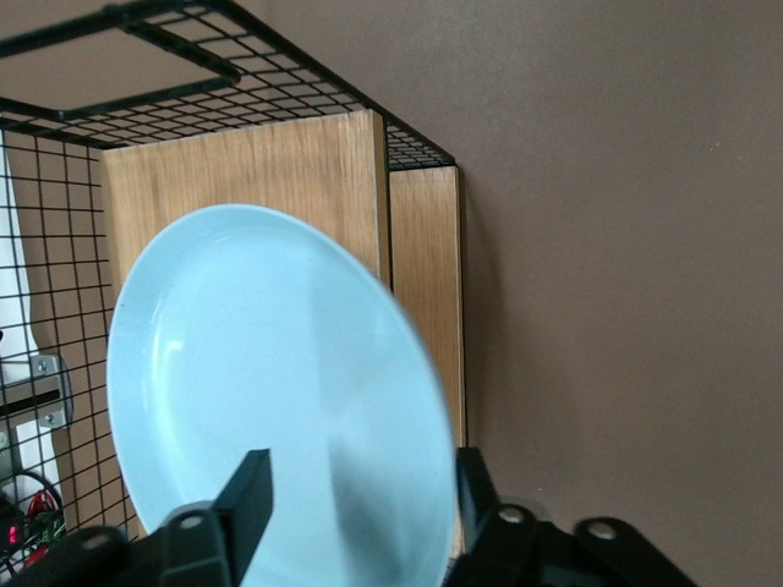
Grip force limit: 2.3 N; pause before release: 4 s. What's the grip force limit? 2.3 N
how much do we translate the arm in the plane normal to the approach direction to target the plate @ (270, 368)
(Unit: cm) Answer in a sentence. To face the plate @ (270, 368) head-on, the hand should translate 4.1 cm left and 2.4 cm up.
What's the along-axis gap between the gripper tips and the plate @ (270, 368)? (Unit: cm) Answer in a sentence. The fingertips would draw level with the plate @ (270, 368) after a forward move of 4.1 cm.
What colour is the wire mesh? Black
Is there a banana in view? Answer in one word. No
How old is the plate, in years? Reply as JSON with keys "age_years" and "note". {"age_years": null, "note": "can't tell from the photo"}
